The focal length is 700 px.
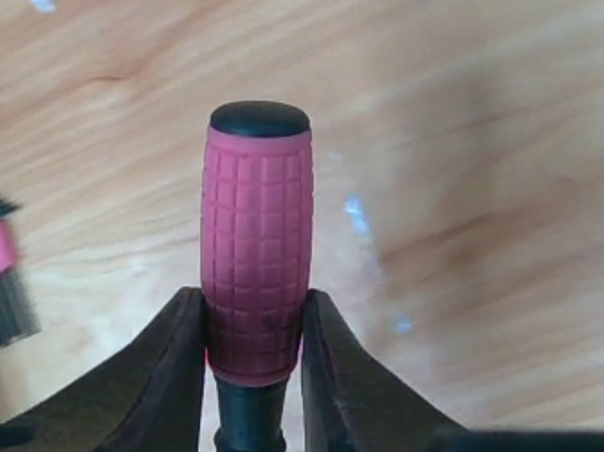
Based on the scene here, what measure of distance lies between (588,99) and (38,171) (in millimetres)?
178

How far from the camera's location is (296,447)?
0.705 ft

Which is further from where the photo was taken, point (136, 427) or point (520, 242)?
point (520, 242)

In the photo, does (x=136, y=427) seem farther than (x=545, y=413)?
No

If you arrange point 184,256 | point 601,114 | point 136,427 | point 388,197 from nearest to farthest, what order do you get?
1. point 136,427
2. point 601,114
3. point 388,197
4. point 184,256

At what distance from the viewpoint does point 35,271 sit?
0.814ft

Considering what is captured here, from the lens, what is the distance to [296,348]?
0.142 m

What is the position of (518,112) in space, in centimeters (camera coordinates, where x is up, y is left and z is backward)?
(3.0, -5.6, -18.3)

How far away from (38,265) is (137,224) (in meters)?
0.045

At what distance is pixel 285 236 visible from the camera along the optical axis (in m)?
0.129

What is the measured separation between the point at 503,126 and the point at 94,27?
136mm

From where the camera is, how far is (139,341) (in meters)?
0.112

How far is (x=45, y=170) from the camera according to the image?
24.3cm

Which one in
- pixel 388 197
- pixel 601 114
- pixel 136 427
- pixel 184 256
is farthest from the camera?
pixel 184 256

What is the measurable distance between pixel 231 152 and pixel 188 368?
3.8cm

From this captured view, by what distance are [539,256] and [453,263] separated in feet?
0.074

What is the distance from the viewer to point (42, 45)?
24.0cm

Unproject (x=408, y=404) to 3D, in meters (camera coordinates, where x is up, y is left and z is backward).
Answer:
(-0.022, -0.013, -0.088)

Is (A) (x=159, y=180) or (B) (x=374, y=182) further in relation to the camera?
(A) (x=159, y=180)

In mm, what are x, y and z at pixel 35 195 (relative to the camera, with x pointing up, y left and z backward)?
(11, 94, -246)

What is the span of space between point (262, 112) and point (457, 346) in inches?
3.94

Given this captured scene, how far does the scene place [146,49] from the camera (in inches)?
8.81

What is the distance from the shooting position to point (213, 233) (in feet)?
0.427
